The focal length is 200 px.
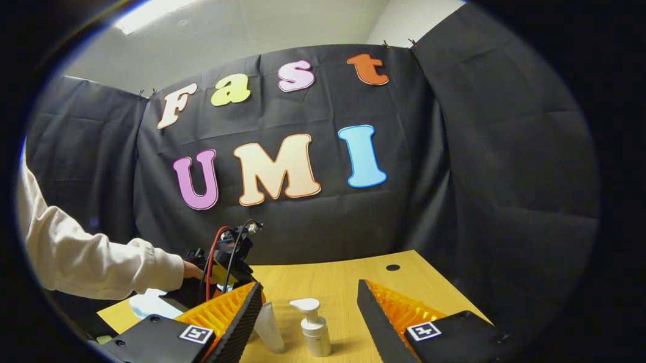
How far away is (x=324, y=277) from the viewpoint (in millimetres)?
675

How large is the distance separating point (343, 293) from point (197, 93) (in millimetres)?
1389

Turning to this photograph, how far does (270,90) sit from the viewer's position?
0.897m

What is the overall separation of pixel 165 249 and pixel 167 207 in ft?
1.061

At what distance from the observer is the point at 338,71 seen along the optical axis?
0.891 meters

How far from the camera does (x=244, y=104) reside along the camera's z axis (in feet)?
2.893

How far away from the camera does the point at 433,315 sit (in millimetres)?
71

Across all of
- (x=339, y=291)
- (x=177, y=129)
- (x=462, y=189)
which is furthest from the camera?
(x=177, y=129)

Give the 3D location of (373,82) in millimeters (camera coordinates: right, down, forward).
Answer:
(269, -599, 874)

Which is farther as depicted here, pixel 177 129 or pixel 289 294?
pixel 177 129

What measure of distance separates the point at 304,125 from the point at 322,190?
35.5 cm

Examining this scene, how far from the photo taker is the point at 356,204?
832 millimetres

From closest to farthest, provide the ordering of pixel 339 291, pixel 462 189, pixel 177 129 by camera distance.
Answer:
pixel 339 291
pixel 462 189
pixel 177 129

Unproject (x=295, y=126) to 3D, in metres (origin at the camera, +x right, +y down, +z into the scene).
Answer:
(-0.127, -0.297, 0.879)

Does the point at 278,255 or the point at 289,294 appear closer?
the point at 289,294

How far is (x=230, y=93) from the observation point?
892mm

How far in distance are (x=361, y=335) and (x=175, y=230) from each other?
1067 mm

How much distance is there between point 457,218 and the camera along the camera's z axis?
79.5cm

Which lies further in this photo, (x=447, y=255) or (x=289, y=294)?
(x=447, y=255)

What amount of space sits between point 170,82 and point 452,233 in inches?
84.02

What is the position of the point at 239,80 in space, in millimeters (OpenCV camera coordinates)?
(-460, -677, 897)

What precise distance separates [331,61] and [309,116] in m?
0.439

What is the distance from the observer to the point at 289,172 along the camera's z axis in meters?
0.854
